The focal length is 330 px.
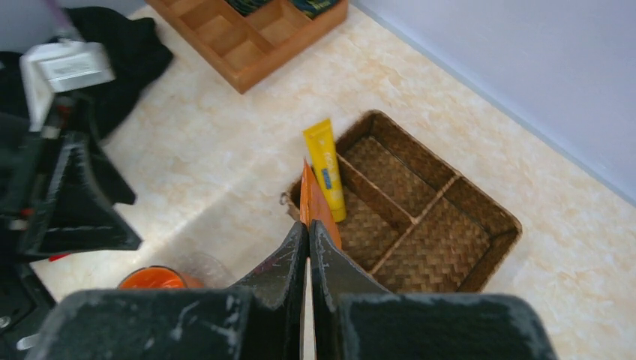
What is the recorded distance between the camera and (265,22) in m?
0.596

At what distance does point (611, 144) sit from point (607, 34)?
17.7 cm

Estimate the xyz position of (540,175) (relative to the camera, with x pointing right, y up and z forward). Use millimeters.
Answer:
(365, 12, 528)

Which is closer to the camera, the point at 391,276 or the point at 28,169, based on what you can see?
the point at 28,169

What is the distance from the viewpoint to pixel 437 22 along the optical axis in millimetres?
567

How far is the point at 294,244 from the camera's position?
0.110 meters

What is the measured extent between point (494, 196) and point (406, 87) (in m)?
0.239

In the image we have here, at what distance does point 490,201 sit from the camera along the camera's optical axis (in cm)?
42.8

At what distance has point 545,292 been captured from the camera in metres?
0.463

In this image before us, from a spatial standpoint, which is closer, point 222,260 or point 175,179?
point 222,260

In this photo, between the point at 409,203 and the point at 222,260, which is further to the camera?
the point at 409,203

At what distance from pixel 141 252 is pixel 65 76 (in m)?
0.298

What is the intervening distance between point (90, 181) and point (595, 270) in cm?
64.4

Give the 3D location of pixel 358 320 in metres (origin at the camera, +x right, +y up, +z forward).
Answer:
(0.004, -0.014, 0.033)

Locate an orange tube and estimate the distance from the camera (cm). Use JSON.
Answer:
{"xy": [315, 206], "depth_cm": 16.1}

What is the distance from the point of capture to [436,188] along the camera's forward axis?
505mm

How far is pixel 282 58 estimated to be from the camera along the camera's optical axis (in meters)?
0.570

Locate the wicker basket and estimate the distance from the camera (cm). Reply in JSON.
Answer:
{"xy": [439, 251], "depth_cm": 47.7}

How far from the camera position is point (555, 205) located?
51.0 cm
